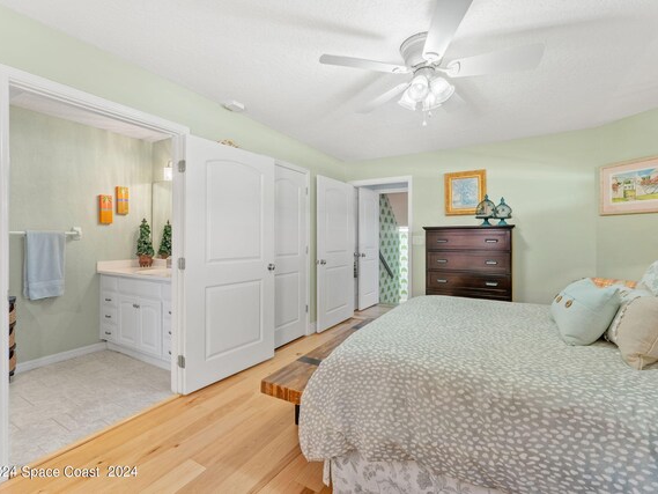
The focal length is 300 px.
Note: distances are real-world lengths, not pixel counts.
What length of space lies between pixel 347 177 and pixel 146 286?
2886mm

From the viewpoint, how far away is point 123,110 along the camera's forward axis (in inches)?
79.3

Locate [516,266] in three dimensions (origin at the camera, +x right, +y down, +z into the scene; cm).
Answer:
(214, 22, 334)

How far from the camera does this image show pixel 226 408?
7.00 feet

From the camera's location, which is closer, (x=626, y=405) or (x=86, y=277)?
(x=626, y=405)

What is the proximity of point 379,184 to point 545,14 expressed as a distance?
2933 millimetres

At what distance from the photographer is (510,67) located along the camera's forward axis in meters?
1.49

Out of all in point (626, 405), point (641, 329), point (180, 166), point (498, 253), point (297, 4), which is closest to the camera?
point (626, 405)

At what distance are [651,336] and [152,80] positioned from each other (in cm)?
306

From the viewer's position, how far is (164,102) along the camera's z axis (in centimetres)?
225

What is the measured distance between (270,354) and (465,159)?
3145 mm

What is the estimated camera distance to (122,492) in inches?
57.0

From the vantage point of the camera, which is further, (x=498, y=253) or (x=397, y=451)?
(x=498, y=253)

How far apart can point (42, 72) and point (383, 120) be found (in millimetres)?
2411

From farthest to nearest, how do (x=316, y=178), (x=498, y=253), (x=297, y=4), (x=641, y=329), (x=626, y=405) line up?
(x=316, y=178), (x=498, y=253), (x=297, y=4), (x=641, y=329), (x=626, y=405)

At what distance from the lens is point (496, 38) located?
1.67 metres

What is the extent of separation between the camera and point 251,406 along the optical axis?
215 centimetres

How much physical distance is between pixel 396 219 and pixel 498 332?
15.2 ft

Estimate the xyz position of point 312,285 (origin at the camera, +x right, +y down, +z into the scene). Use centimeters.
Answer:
(-19, 47, 379)

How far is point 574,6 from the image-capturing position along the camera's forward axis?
4.64ft

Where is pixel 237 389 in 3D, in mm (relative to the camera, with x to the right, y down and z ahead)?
(-703, 1108, 2407)

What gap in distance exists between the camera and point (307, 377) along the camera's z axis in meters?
1.58

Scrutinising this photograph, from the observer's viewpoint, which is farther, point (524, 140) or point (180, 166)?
point (524, 140)
